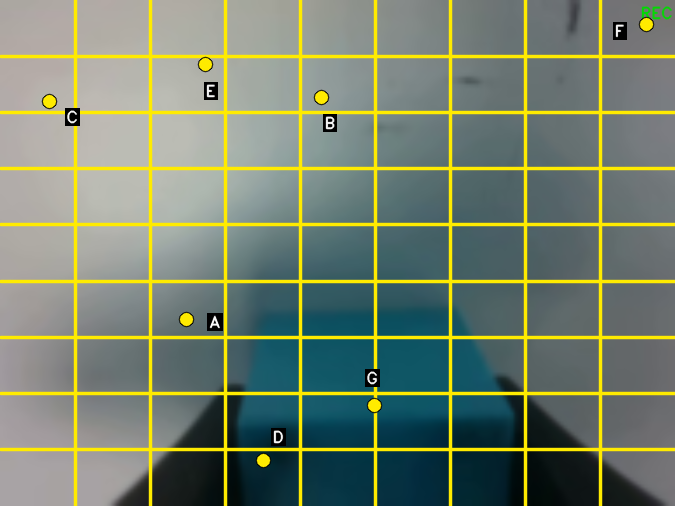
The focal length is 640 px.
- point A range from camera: 12.3 cm
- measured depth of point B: 11.2 cm
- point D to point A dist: 3.9 cm
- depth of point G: 9.4 cm
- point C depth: 10.9 cm
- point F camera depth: 11.3 cm
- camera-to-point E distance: 10.9 cm
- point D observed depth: 9.3 cm
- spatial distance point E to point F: 7.6 cm
